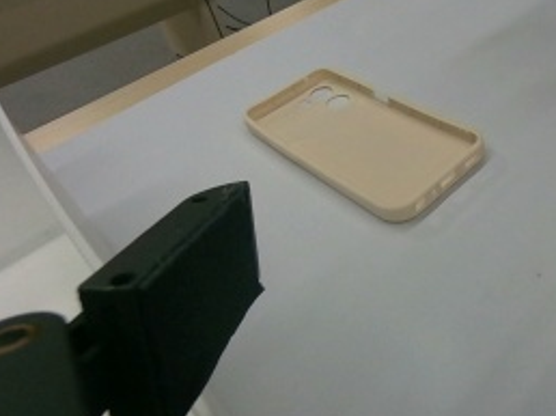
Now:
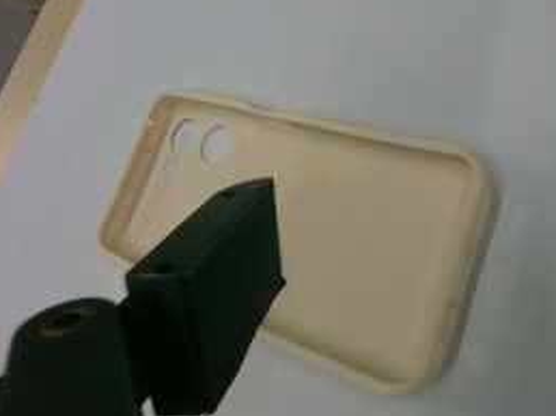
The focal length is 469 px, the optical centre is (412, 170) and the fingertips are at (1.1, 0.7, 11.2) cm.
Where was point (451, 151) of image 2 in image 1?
[469, 131]
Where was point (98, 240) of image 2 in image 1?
[245, 112]
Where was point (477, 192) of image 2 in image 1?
[473, 149]
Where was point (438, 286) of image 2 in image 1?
[426, 177]
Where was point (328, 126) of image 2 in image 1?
[409, 107]
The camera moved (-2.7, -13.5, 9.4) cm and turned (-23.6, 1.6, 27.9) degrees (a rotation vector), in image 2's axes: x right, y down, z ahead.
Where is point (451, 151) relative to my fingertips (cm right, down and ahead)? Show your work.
Same point in image 1: (469, 131)
Lens distortion: small
With the camera's turn undone = (469, 131) rotated by (23.6, -1.6, -27.9) degrees = (384, -98)
Shift in y = -98 - 151 = -249 px
Pixels from centre = -98 - 170 = -268 px
Depth = (focal length * move down - pixels from centre * move ahead) / shift = (469 * (-13.5) - (-268) * 9.4) / (-249) = (-6331.5 - (-2519.2)) / (-249) = -3812.3 / (-249) = 15.3 cm
Right of the camera = (x - centre x) * depth / focal length = (451 - 412) * 15.3 / 469 = 1.3 cm
Down from the camera = (y - centre y) * depth / focal length = (151 - 170) * 15.3 / 469 = -0.6 cm
From the fingertips = (right, down, depth) - fingertips = (1.3, -0.6, 15.3) - (1.1, 0.7, 11.2) = (0.2, -1.3, 4.1) cm
Between the fingers? no
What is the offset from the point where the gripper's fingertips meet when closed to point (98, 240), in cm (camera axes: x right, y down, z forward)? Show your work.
Same point in image 1: (245, 112)
Lens distortion: small
With the camera's turn undone = (245, 112) rotated by (23.6, -1.6, -27.9) degrees = (153, 6)
Shift in y = 6 - 240 = -234 px
Pixels from centre = 6 - 170 = -164 px
Depth = (focal length * move down - pixels from centre * move ahead) / shift = (469 * (-13.5) - (-164) * 9.4) / (-234) = (-6331.5 - (-1541.6)) / (-234) = -4789.9 / (-234) = 20.5 cm
Right of the camera ≈ -13.9 cm
Down from the camera ≈ 3.1 cm
From the fingertips = (right, down, depth) - fingertips = (-13.9, 3.1, 20.5) - (1.1, 0.7, 11.2) = (-15.0, 2.4, 9.3) cm
Between the fingers? no
